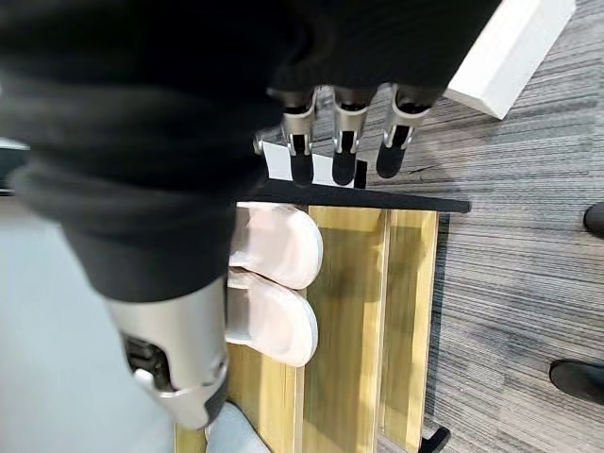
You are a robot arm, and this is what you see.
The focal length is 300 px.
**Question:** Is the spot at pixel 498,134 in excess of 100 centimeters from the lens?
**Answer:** no

